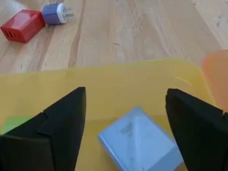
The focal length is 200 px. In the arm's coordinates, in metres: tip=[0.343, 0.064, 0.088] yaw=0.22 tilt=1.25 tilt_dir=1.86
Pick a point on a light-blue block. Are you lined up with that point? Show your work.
Light-blue block: at (139, 140)
Where the gripper would land, going straight down: (136, 151)
Offset right in the picture: about 0.003 m
Offset up in the picture: about 0.009 m
Picture right, in the arm's axes = (cos(yaw), sin(yaw)) = (cos(0.22), sin(0.22)) = (0.976, 0.218)
Picture up, in the arm's axes = (-sin(yaw), cos(yaw)) = (-0.218, 0.976)
Move = offset right * picture right + offset up * picture up = 0.003 * (0.976, 0.218) + 0.009 * (-0.218, 0.976) = (0.001, 0.009) m
New position = tip + move = (0.343, 0.064) + (0.001, 0.009) = (0.344, 0.073) m
Distance to move = sqrt(0.001^2 + 0.009^2) = 0.009 m
Lined up (within 0.02 m)? 0.009 < 0.02, so yes
